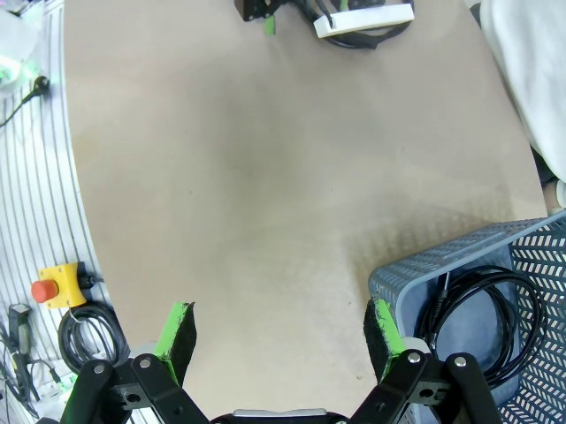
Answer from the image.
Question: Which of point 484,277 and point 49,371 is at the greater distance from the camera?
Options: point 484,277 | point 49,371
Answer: point 49,371

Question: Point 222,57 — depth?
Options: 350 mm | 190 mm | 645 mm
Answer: 350 mm

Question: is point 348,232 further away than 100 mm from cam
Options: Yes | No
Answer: Yes

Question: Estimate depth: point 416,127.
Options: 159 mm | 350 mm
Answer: 350 mm

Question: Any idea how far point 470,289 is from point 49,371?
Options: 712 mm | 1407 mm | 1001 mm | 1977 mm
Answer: 712 mm

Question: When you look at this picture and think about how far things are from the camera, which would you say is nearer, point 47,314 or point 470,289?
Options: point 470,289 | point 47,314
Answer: point 470,289

